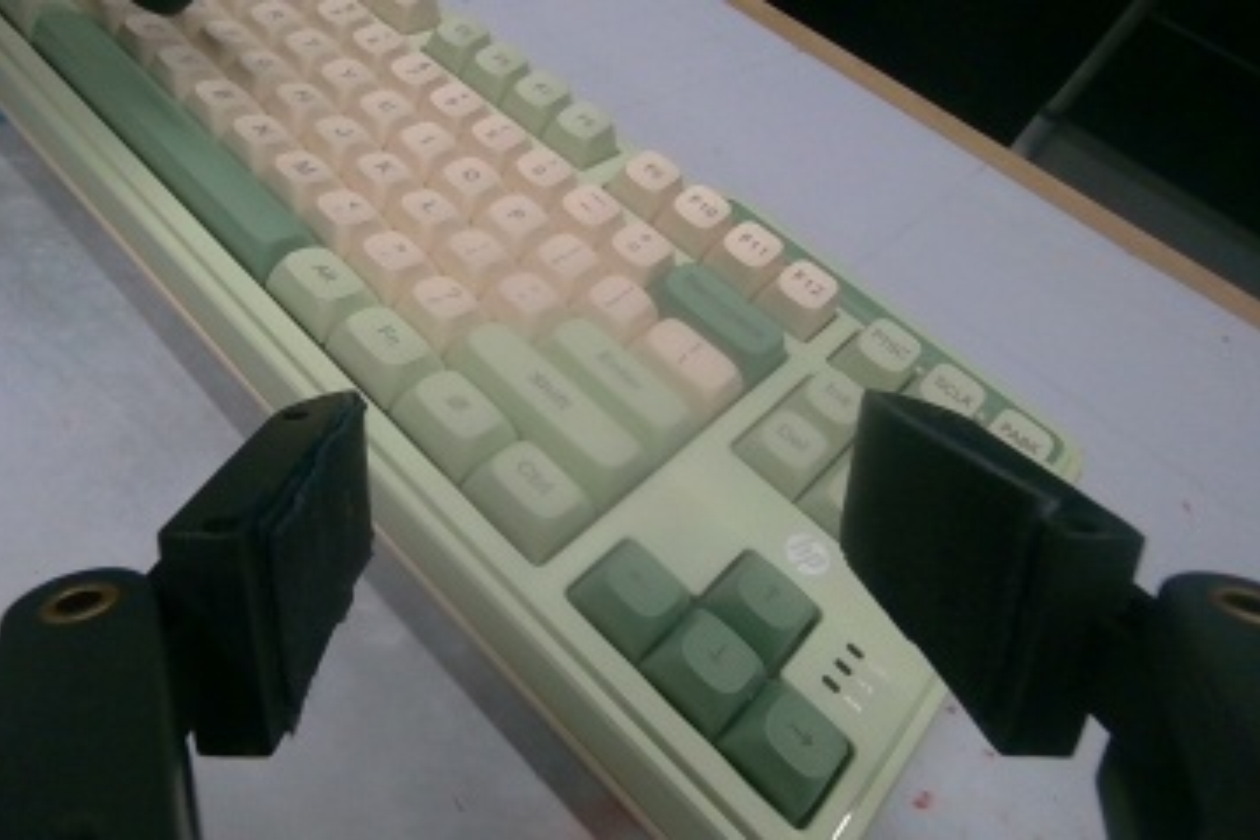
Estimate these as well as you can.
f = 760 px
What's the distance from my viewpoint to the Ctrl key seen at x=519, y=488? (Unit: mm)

Around 152 millimetres.

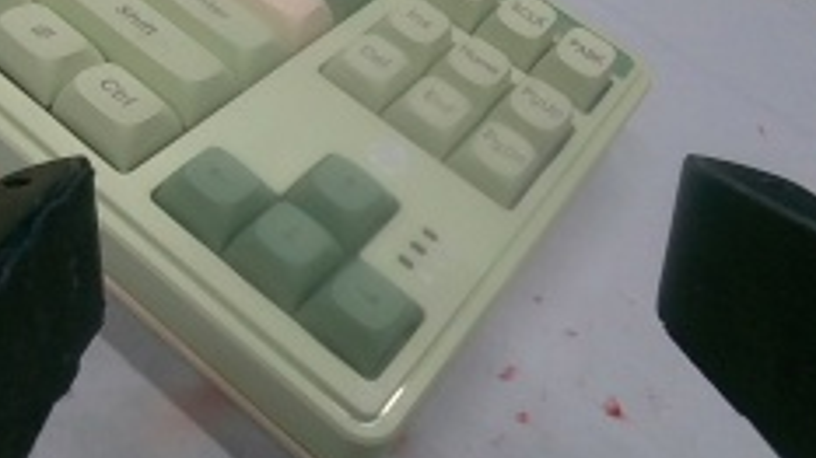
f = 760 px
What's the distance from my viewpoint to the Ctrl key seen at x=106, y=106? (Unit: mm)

Around 157 millimetres.

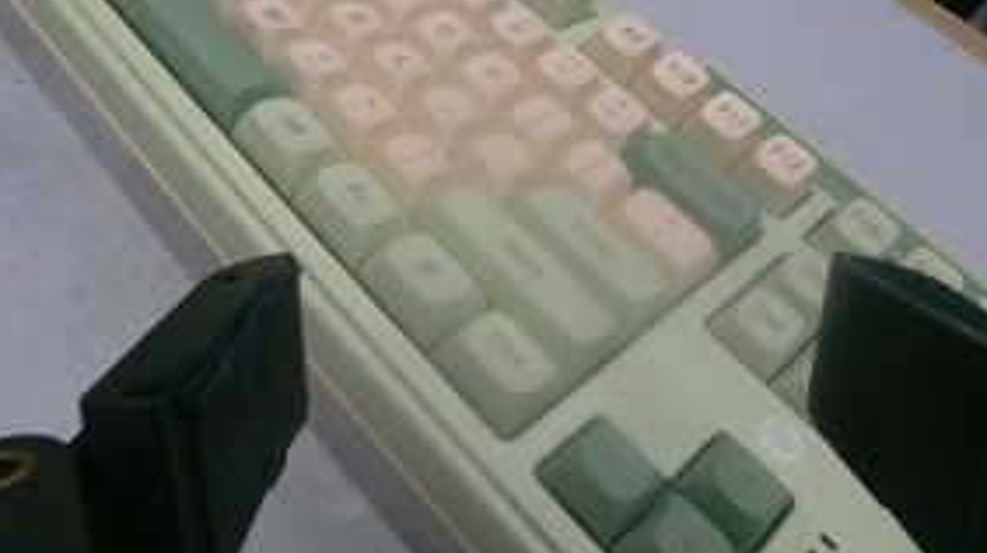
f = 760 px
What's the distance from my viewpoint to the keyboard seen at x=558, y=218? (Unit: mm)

Around 173 millimetres.

